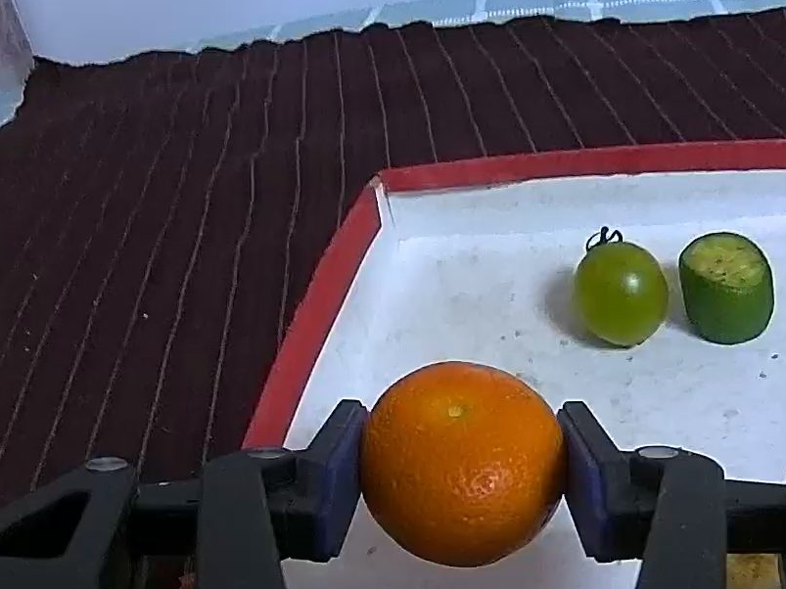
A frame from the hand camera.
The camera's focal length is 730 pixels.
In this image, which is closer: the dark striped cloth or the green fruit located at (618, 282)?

the green fruit

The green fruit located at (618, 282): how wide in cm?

about 3.3 centimetres

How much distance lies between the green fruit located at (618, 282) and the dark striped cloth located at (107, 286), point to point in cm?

about 24.3 centimetres

